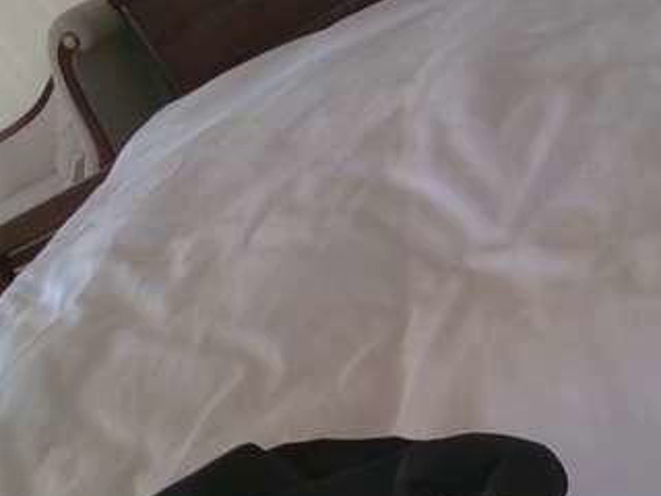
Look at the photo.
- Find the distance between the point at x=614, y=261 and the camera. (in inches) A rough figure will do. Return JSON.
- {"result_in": 16}
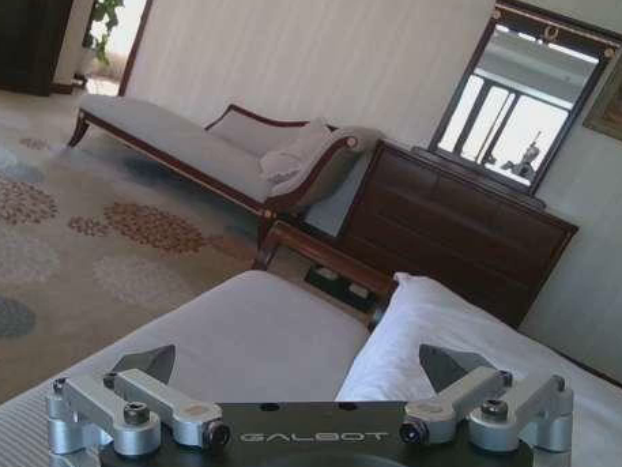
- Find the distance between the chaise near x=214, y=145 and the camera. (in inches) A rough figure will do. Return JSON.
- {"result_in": 137}
